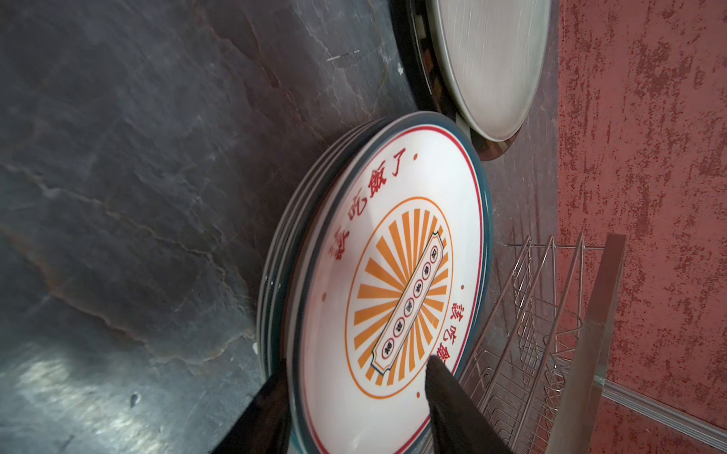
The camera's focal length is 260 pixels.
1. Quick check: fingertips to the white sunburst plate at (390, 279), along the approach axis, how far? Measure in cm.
5.5
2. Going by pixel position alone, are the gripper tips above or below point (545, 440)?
above
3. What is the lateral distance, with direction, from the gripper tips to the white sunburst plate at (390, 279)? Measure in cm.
1.8 to the right
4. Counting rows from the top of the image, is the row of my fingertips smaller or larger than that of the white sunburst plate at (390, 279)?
larger
